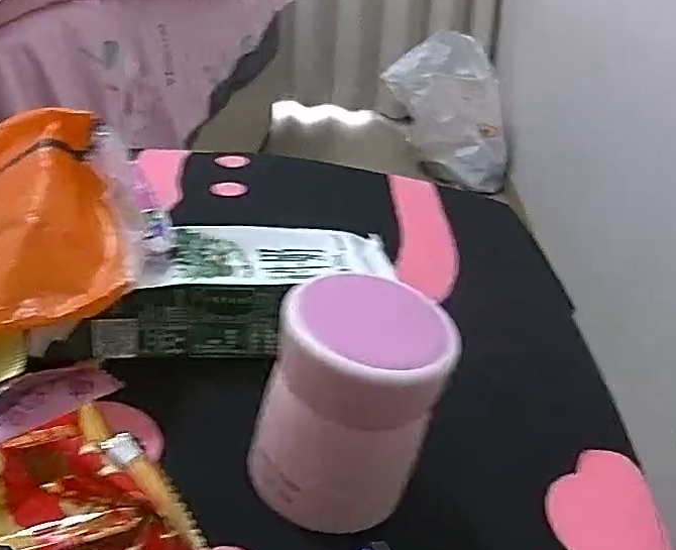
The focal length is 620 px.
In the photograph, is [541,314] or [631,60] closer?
[541,314]

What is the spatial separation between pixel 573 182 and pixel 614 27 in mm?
359

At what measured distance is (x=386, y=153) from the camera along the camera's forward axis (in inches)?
77.48

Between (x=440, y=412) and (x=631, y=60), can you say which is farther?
(x=631, y=60)

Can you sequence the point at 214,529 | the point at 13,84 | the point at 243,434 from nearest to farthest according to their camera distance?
the point at 214,529 → the point at 243,434 → the point at 13,84

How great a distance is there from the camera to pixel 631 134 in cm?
99.3

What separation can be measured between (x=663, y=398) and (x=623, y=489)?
26.81 inches

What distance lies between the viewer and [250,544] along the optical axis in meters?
0.174

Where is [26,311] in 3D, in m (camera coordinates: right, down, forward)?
(-0.099, 0.009, 0.183)

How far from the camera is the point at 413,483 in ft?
0.684

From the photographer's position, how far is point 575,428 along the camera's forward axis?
25.1 cm

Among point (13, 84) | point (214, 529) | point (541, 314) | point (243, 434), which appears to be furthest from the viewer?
point (13, 84)

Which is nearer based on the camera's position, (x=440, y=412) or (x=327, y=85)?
(x=440, y=412)

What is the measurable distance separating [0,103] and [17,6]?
95 millimetres

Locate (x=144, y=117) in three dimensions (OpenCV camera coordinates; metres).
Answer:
(-0.219, -0.193, 0.704)

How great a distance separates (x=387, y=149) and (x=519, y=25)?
0.599m

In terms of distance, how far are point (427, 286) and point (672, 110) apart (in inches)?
29.34

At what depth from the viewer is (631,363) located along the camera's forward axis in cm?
92.5

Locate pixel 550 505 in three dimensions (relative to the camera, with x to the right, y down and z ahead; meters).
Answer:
(0.082, 0.079, 0.211)

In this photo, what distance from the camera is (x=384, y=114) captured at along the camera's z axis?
2249 millimetres

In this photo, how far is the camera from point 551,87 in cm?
145.4

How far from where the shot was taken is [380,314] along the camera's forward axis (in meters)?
0.176

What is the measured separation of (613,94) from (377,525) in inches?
43.47
